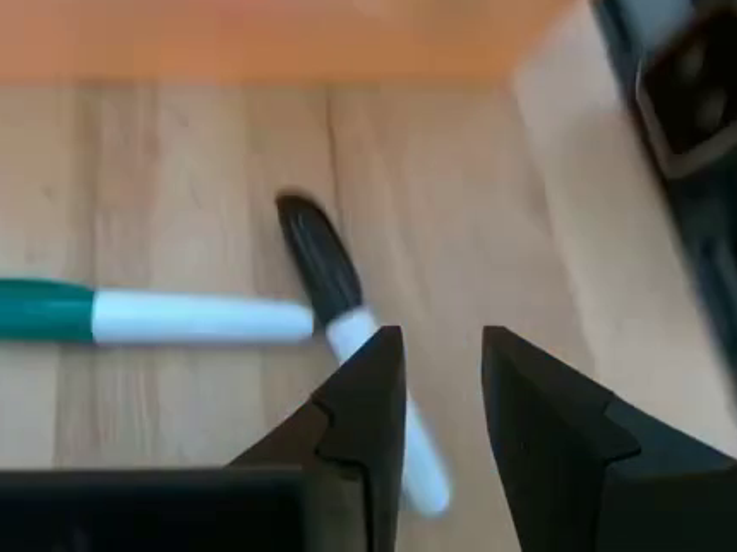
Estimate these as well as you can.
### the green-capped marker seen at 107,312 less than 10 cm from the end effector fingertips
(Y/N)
Y

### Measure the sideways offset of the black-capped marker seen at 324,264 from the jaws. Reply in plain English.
To be in line with the black-capped marker seen at 324,264, the fingertips should slide 2.6 cm to the left.

